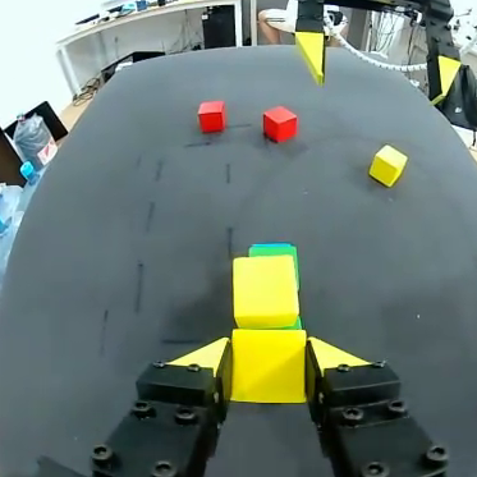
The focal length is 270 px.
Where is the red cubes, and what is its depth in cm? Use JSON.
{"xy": [280, 122], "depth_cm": 29.4}
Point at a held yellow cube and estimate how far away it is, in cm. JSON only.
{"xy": [269, 372], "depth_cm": 10.7}
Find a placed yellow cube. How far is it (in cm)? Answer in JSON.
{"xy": [267, 289], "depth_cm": 12.6}
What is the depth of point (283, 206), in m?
0.267
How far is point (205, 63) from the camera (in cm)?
47.3
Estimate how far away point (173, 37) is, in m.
2.214
